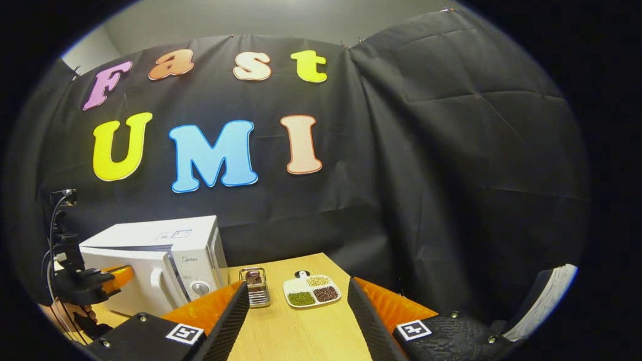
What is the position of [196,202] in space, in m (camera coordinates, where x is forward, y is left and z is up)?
(0.644, 0.473, -0.087)

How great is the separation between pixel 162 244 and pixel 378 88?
1.118m

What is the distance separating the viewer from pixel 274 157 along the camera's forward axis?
0.809 metres

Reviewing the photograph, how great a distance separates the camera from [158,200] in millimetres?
569

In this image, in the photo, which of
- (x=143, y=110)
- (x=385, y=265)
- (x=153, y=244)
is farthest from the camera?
(x=385, y=265)

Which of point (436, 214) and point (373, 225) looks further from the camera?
point (373, 225)

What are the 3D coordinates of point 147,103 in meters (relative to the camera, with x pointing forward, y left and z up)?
(0.556, 0.728, 0.418)

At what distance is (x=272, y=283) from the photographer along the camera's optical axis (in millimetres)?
546

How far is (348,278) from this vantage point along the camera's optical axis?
58.0 centimetres

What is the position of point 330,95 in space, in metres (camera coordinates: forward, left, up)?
(0.968, -0.060, 0.509)

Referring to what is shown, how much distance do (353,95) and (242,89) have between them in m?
0.570

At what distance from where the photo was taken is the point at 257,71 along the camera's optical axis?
0.817 metres

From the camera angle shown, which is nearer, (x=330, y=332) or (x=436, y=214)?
(x=330, y=332)

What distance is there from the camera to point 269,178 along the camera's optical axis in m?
0.788

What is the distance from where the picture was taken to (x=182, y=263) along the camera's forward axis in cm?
29.6

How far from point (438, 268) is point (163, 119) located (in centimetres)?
132.1

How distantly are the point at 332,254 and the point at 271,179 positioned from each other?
0.476m

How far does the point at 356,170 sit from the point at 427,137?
0.377 m

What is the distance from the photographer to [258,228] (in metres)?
0.743

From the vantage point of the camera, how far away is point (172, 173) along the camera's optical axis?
1.993ft

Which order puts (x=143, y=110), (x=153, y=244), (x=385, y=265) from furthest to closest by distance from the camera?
(x=385, y=265) > (x=143, y=110) > (x=153, y=244)

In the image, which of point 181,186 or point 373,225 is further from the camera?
point 373,225

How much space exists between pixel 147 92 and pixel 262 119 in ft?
1.962
